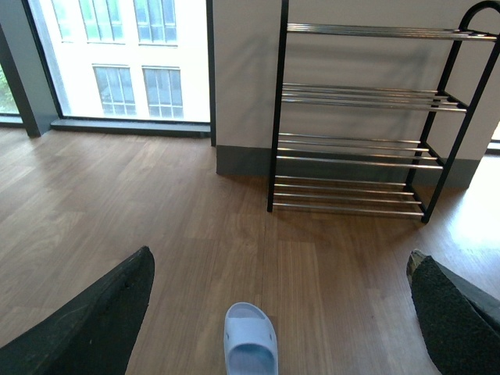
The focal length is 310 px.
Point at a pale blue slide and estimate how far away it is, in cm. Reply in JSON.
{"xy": [251, 344], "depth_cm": 60.2}
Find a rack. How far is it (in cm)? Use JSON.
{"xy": [294, 191], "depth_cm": 109.8}
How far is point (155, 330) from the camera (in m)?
0.651
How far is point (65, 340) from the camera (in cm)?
6.2
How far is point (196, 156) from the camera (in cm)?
134.0
